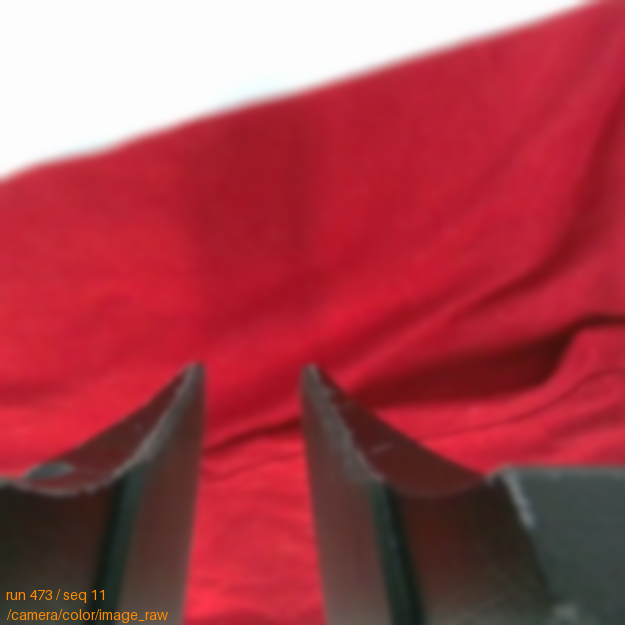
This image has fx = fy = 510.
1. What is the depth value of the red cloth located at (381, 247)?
Approximately 16.8cm
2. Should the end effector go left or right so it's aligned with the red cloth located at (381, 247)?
Right
